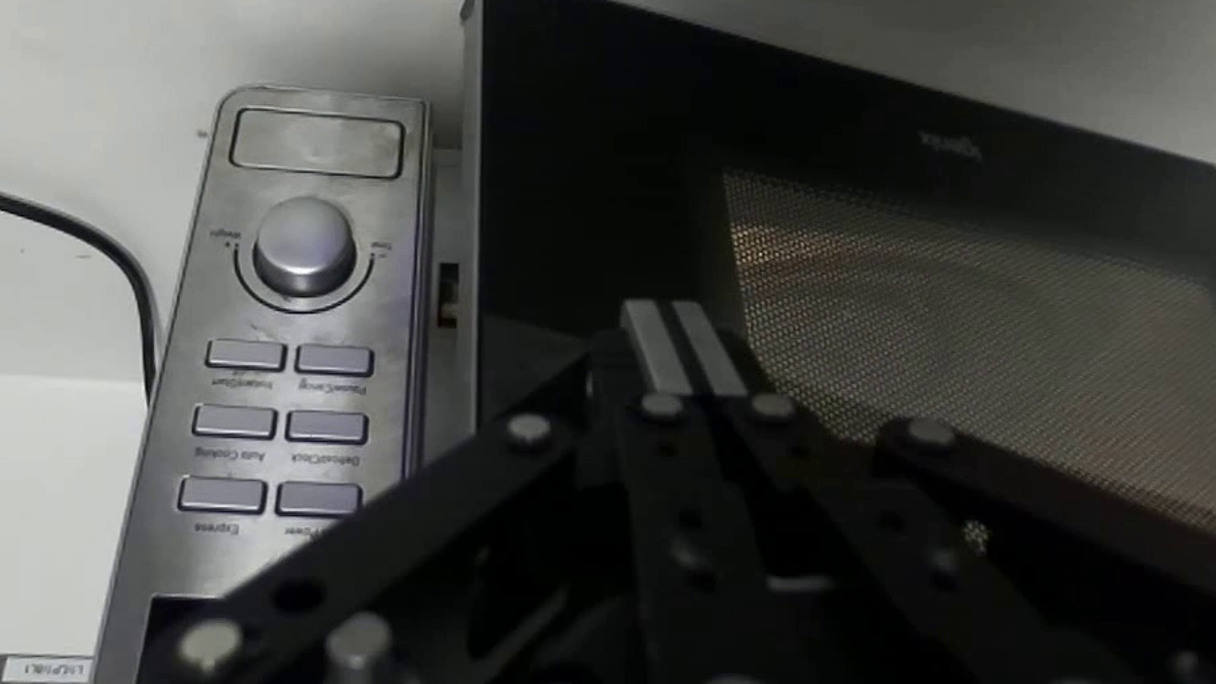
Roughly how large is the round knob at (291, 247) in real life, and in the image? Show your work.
True size ~ 3.2 cm
Opposite edges: (253, 247), (356, 247)
Apparent size = 356 - 253 = 103 px
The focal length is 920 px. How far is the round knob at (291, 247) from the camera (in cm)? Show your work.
Depth = focal length * true size / apparent size = 920 * 3.2 / 103 = 28.6 cm
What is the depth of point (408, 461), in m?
0.27
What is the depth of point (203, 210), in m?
0.31
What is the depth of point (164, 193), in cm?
42.3
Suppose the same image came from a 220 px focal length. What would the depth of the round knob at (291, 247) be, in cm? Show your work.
Depth = focal length * true size / apparent size = 220 * 3.2 / 103 = 6.8 cm
